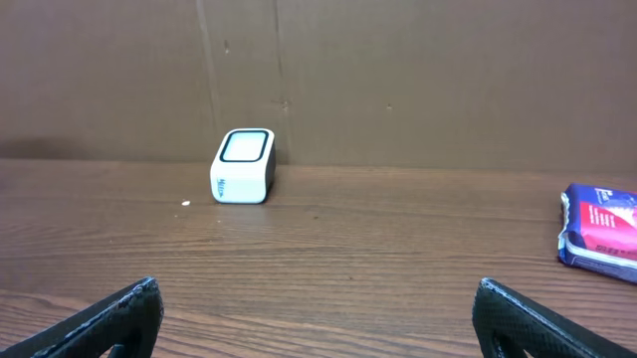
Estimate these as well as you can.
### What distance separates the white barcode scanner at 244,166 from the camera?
50.9 cm

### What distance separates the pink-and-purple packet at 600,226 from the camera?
33.5 cm

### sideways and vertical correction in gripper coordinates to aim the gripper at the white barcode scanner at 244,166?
left 11.5 cm / down 12.4 cm

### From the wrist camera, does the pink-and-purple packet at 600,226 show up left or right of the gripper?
right

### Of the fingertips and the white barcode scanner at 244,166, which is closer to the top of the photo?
the white barcode scanner at 244,166

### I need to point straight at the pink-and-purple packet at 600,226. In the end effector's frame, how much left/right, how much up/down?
right 29.8 cm / down 11.5 cm

